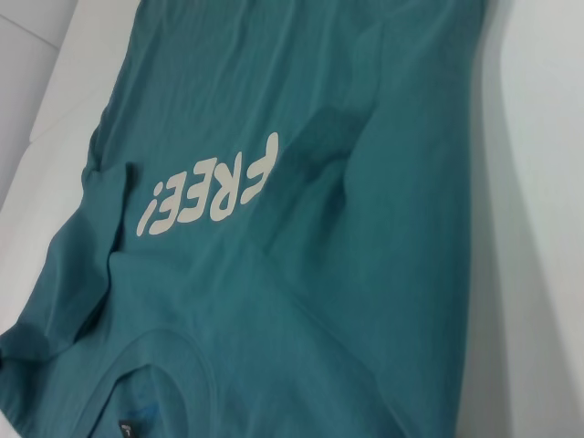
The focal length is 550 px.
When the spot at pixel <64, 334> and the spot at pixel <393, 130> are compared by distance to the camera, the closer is the spot at pixel <393, 130>.
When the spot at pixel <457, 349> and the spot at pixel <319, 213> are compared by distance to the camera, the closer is the spot at pixel <457, 349>.
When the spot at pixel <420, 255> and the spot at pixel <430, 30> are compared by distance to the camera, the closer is the spot at pixel <420, 255>.
